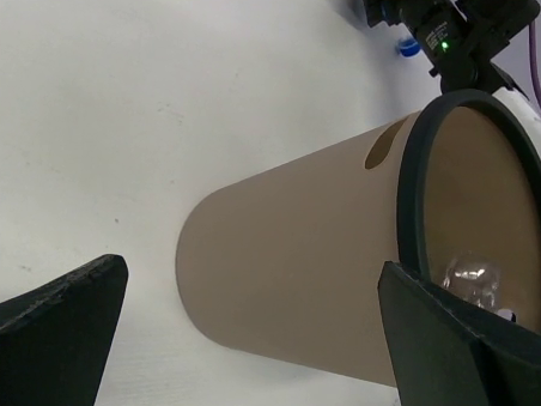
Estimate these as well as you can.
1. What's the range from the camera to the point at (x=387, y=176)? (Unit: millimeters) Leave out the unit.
244
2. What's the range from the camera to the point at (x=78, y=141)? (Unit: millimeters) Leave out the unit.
370
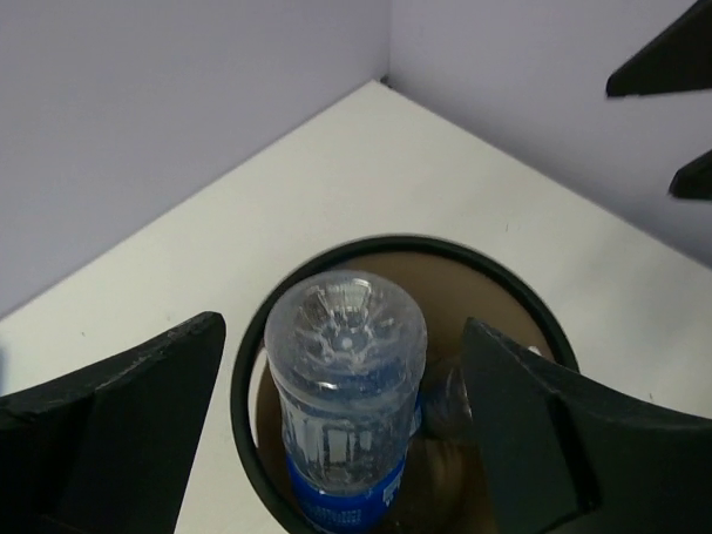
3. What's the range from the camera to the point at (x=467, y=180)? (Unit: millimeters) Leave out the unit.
688
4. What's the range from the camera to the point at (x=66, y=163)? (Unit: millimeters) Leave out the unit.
511
